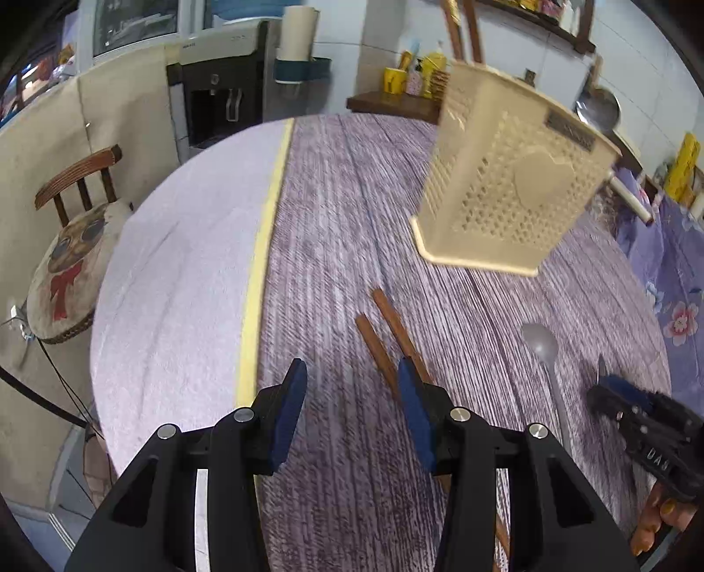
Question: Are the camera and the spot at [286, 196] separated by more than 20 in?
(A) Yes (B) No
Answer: B

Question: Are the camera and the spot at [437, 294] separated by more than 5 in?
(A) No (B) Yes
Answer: B

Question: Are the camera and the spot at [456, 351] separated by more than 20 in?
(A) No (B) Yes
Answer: A

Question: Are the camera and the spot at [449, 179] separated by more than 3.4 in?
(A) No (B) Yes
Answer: B

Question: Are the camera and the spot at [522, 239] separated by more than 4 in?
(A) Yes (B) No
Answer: A

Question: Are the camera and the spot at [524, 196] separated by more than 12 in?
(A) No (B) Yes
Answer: A

